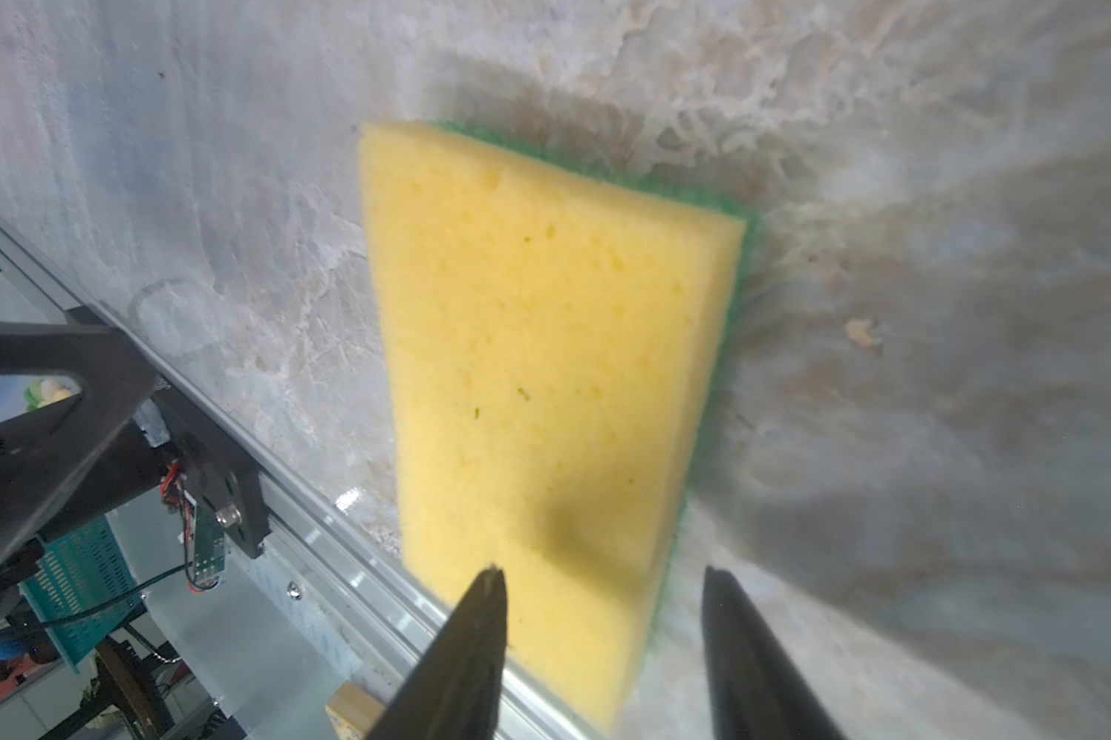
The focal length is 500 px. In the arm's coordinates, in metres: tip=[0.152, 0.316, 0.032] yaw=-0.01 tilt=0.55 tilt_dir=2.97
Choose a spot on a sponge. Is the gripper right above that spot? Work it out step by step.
Sponge: at (554, 283)
Going straight down, the gripper lands at: (625, 580)
Error right in the picture ≈ -0.013 m
Error up in the picture ≈ 0.056 m
Picture right, in the arm's axes = (cos(yaw), sin(yaw)) = (cos(-0.01), sin(-0.01)) = (1.000, -0.010)
Picture up, in the arm's axes = (-sin(yaw), cos(yaw)) = (0.010, 1.000)
Move = error right · picture right + error up · picture up = -0.013 · (1.000, -0.010) + 0.056 · (0.010, 1.000) = (-0.012, 0.056) m
Target = tip + move = (0.152, 0.316) + (-0.012, 0.056) = (0.140, 0.372) m
Distance to move = √((-0.012)² + 0.056²) = 0.057 m
Lined up (within 0.02 m)? 0.057 ≥ 0.02, so no
